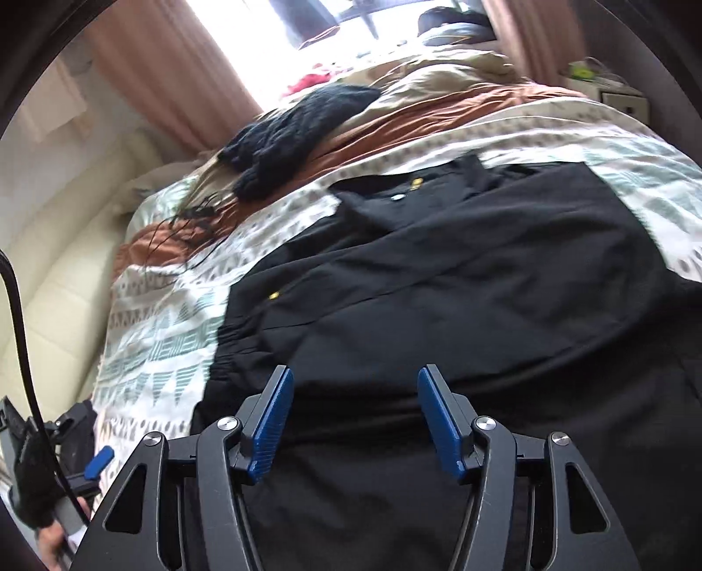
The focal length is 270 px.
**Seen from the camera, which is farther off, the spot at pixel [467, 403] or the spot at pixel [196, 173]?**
spot at pixel [196, 173]

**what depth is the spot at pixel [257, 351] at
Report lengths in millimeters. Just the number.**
269

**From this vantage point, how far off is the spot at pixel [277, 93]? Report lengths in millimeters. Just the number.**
1167

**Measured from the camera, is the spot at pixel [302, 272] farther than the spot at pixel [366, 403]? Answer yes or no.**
Yes.

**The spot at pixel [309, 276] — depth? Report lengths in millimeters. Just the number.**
312

